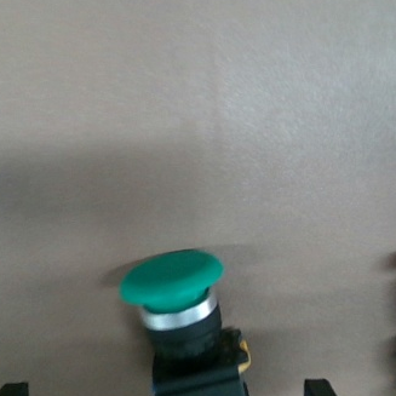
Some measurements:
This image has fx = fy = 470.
| left-right and up-down from the tool axis to the green button at column 184, row 368 (cm) | 0.6 right and 0.3 up |
| the green button at column 184, row 368 z distance from camera (cm) | 17.3 |
